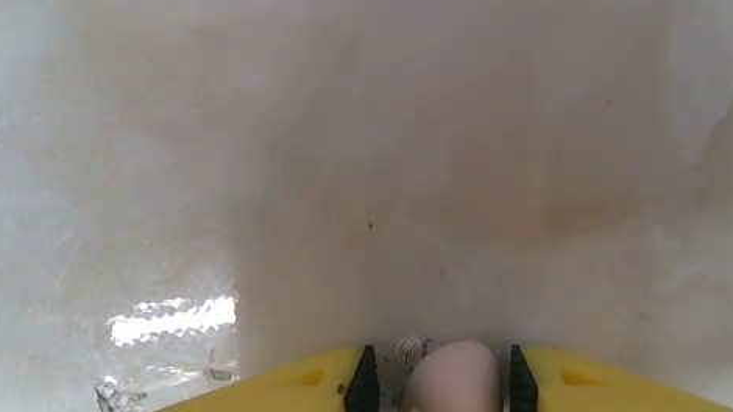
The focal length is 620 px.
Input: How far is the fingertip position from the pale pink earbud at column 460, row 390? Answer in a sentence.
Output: The separation between the fingertips and the pale pink earbud at column 460, row 390 measures 0.007 metres.
